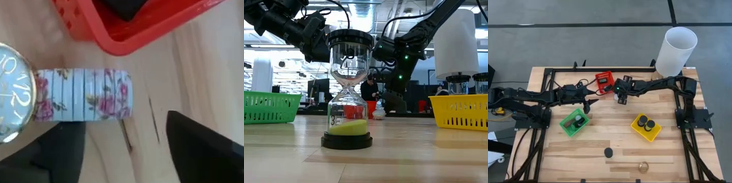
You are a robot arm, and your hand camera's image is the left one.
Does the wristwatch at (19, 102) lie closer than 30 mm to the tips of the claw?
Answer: No.
